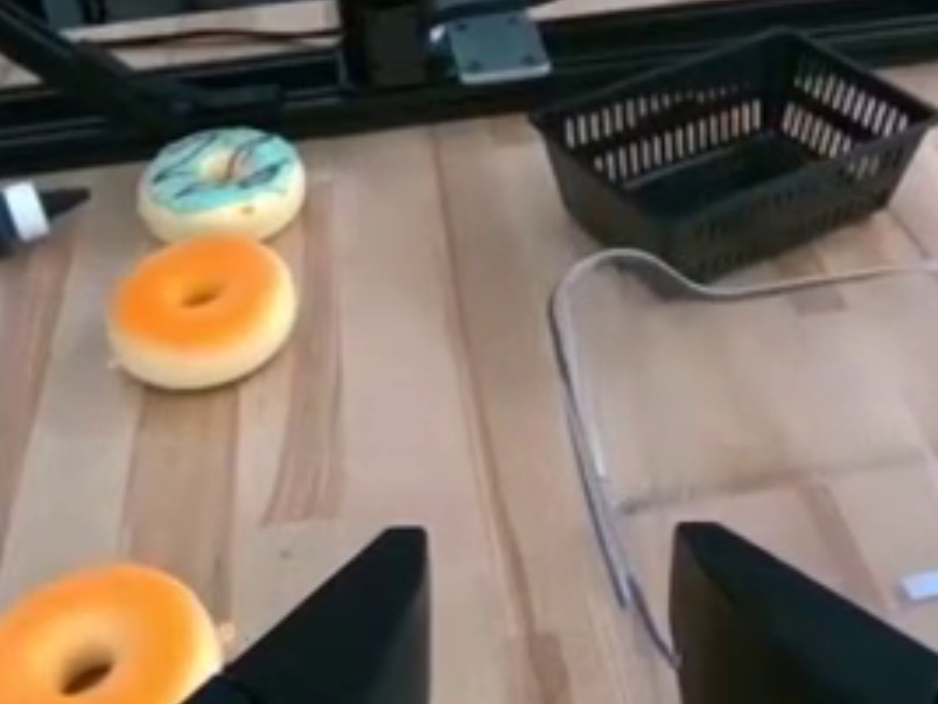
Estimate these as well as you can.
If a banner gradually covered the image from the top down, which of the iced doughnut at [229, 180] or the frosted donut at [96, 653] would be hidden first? the iced doughnut
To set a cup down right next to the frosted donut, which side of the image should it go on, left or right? left
